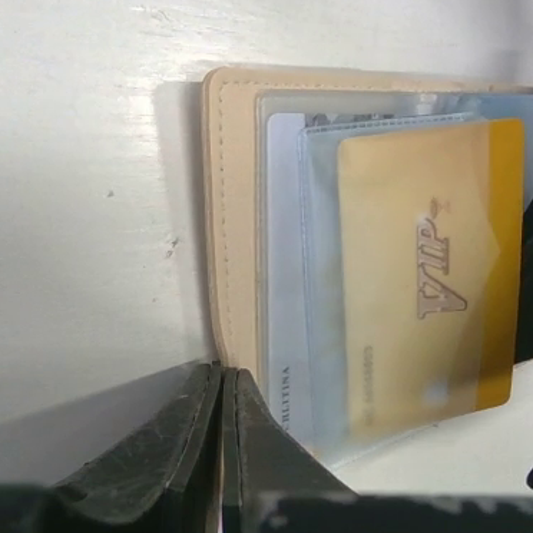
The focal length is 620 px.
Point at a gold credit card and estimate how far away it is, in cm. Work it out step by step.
Position in the image: (429, 181)
Edge pixels: (429, 128), (442, 418)
Apparent size = sqrt((442 - 429)^2 + (418 - 128)^2) = 290 px
True size ≈ 8.2 cm
Depth = focal length * true size / apparent size = 620 * 8.2 / 290 = 17.5 cm
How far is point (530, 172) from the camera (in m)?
0.20
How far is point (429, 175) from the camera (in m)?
0.16
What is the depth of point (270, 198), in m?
0.15
